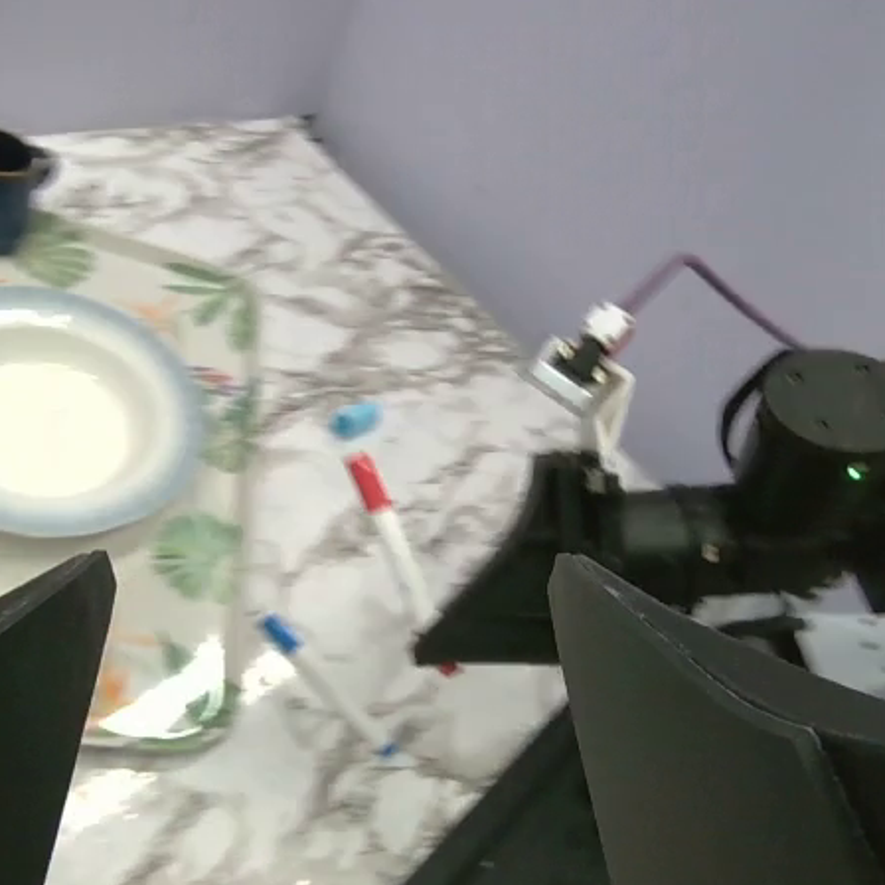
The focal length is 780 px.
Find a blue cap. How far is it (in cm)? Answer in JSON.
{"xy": [352, 419], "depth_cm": 65.7}
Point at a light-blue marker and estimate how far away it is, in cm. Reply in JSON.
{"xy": [277, 631], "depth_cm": 52.4}
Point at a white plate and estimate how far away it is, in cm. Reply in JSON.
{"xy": [32, 409], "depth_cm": 53.1}
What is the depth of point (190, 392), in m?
0.561
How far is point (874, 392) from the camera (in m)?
0.307
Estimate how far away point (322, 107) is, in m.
0.992
